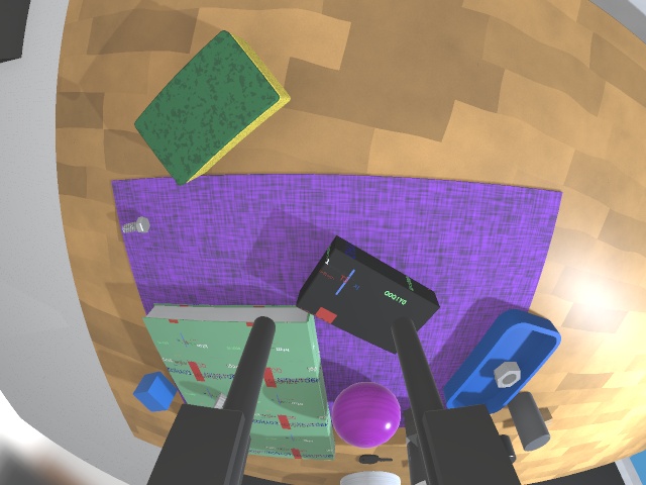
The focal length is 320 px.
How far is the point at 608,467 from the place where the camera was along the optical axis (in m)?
0.570

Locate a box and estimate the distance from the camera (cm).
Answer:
[363,295], 22.5 cm

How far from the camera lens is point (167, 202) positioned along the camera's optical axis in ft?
0.769

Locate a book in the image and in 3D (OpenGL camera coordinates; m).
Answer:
(288,382), at (-0.033, -0.129, -0.273)

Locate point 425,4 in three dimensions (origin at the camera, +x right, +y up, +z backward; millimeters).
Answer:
(65, 156, -159)

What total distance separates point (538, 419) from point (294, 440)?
282mm

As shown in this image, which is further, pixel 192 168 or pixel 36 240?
pixel 36 240

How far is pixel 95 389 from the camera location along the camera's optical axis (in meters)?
1.800

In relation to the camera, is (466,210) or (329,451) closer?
(466,210)

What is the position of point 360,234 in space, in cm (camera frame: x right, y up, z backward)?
(2.8, 0.6, -23.1)

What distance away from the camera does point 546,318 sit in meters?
0.251

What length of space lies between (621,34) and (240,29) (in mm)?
304

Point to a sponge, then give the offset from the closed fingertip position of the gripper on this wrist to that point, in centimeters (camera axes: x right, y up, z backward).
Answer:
[210, 107], offset (-7.1, 11.5, -3.1)

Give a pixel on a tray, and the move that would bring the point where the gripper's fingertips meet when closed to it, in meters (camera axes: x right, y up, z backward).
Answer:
[512,350], offset (0.183, -0.071, -0.128)

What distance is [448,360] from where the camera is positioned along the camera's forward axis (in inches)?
10.91

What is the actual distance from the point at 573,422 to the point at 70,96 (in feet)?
2.504

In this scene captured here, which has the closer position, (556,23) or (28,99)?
(556,23)

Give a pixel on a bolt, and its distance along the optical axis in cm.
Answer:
[138,225], 23.2 cm

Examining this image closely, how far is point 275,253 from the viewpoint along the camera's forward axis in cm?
24.4

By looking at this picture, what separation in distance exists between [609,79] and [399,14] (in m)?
0.180

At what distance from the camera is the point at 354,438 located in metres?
0.242

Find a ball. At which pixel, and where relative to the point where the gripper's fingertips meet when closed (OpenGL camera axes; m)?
(365, 414), offset (0.031, -0.111, -0.108)

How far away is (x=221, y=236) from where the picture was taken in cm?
24.2
